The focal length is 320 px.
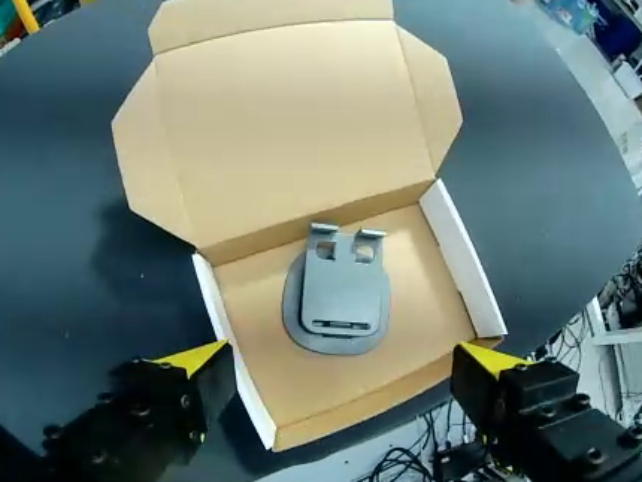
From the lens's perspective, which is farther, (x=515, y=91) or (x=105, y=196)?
(x=515, y=91)

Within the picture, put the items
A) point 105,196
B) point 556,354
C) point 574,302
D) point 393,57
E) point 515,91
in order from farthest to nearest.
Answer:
point 556,354 > point 515,91 > point 574,302 > point 105,196 > point 393,57

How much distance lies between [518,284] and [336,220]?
7.59 inches

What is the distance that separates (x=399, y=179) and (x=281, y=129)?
3.75 inches

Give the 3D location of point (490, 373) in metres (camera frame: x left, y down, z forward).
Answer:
(-0.045, 0.036, 0.071)

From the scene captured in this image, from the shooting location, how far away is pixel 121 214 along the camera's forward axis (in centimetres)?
23.9

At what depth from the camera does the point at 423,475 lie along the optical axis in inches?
29.85

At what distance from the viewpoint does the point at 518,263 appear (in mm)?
271

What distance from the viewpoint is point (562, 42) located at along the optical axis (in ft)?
6.15

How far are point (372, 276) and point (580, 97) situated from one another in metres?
0.55

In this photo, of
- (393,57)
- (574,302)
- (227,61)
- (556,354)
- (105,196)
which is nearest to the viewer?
(227,61)

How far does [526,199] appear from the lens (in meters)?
0.29

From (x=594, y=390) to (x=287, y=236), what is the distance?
1778 millimetres

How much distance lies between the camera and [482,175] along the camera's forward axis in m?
0.29

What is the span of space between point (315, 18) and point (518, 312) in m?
0.32

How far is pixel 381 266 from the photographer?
0.23m

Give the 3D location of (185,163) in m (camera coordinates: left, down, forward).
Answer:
(0.088, -0.050, 0.187)

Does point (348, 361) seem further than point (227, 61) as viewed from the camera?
Yes

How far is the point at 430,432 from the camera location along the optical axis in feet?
2.67

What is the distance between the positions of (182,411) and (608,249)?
0.49m

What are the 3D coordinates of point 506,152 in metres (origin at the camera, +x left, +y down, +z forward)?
(-0.213, -0.102, 0.309)

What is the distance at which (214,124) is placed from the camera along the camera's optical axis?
0.19m

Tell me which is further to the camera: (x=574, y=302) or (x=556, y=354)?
(x=556, y=354)
